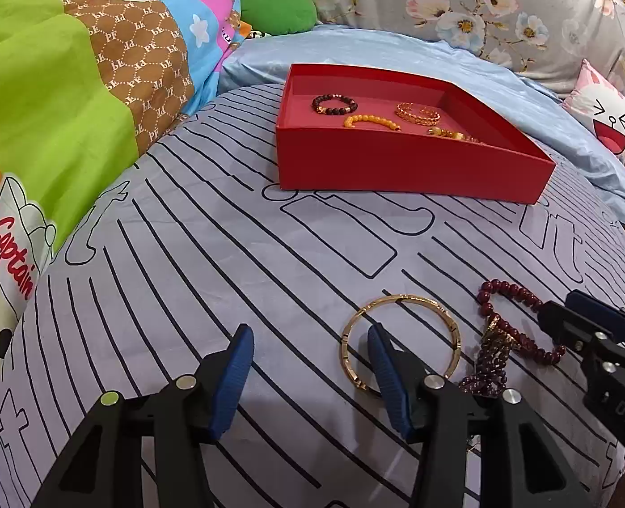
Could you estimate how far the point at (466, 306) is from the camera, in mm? 136 millimeters.
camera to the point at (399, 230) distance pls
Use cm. 17.1 centimeters.
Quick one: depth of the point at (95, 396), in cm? 9.2 centimeters.
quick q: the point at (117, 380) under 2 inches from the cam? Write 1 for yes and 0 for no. 0
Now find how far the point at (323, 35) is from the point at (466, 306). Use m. 0.948 meters.
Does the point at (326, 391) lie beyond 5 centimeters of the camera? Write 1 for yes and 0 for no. 1
